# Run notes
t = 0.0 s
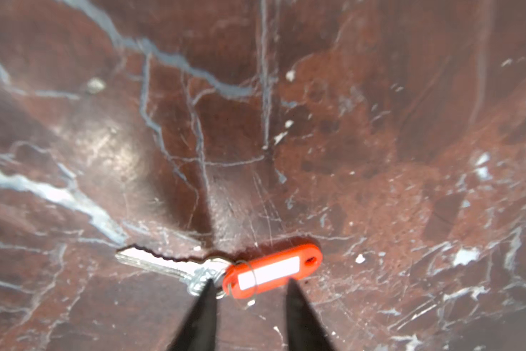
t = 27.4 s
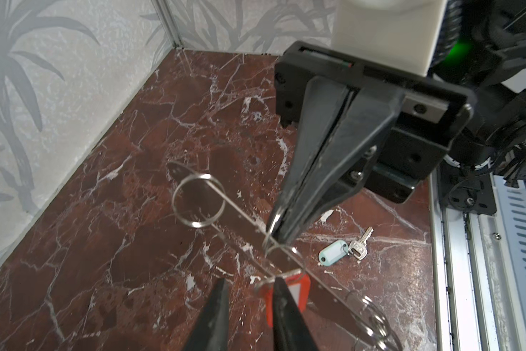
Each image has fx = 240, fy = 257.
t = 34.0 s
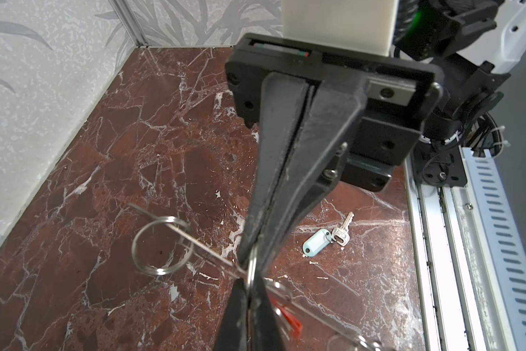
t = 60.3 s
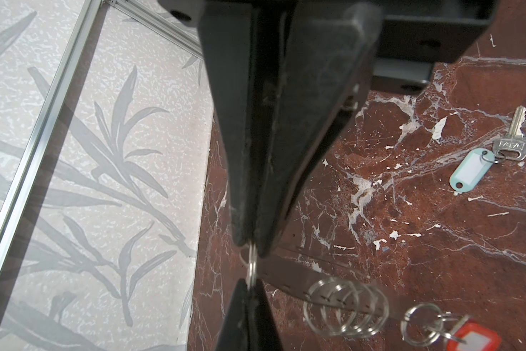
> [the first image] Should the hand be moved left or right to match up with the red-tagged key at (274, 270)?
Right
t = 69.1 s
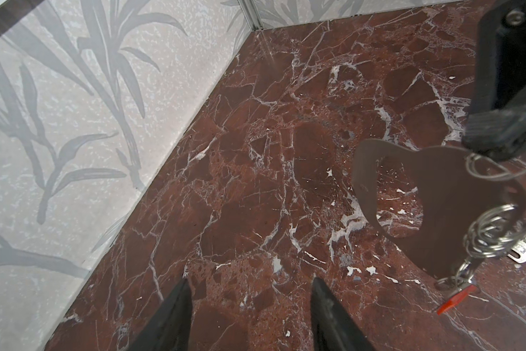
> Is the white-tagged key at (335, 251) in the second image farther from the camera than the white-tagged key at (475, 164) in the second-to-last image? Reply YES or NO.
YES
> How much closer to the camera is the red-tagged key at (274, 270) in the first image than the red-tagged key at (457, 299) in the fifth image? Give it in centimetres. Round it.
13 cm
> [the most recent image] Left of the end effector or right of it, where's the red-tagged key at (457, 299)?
Right
